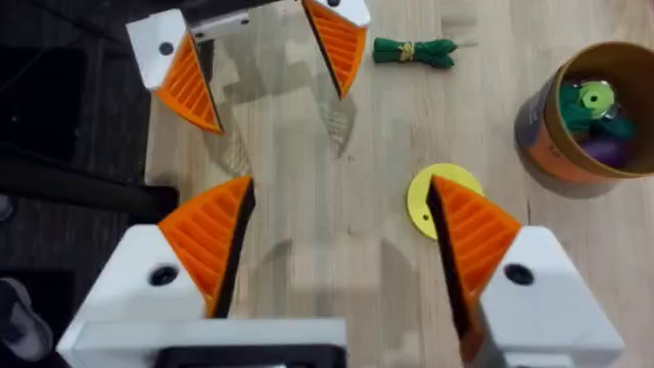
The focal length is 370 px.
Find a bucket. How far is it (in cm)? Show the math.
Pixel: (616, 62)
Edge pixels: (585, 49), (585, 182)
Size in the image = 182 - 49 = 133 px
Real size: about 13.8 cm
Distance = focal length * real size / size in the image = 370 * 13.8 / 133 = 38.4 cm
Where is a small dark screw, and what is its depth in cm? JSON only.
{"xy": [518, 274], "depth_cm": 12.4}
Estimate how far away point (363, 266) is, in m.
0.423
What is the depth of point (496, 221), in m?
0.145
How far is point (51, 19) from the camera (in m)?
1.384
